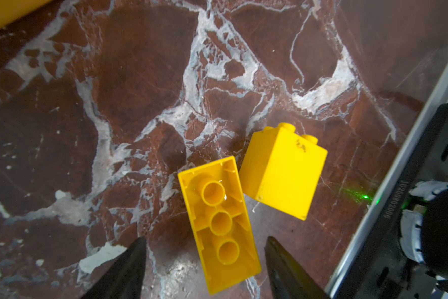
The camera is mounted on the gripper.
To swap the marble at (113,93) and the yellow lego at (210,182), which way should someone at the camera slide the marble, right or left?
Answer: right
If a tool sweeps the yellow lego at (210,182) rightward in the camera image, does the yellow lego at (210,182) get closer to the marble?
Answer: no
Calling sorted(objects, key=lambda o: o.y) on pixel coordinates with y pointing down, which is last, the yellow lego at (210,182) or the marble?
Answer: the yellow lego
